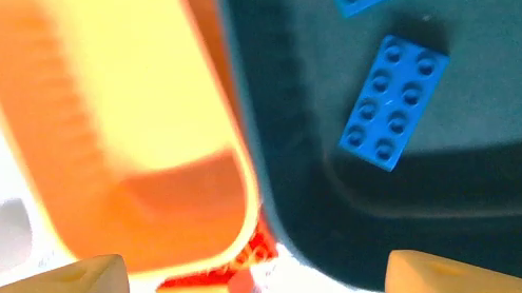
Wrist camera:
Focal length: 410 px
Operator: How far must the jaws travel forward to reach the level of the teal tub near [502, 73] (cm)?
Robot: 12.1 cm
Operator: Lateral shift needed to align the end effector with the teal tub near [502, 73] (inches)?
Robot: 4.9 in right
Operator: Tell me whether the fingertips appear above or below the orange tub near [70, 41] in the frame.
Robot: below
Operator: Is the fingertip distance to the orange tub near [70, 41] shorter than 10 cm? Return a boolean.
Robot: false
